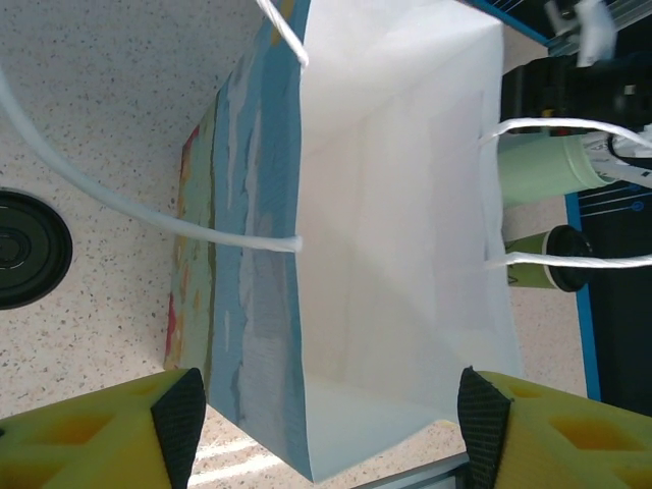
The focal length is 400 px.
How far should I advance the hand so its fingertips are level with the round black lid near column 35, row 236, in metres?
0.199 m
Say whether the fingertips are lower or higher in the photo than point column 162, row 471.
higher
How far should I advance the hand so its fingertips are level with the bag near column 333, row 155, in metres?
0.268 m
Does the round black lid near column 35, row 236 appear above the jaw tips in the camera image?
yes
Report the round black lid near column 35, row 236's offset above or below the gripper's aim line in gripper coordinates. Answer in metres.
down by 0.059 m
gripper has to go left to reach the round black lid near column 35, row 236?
yes
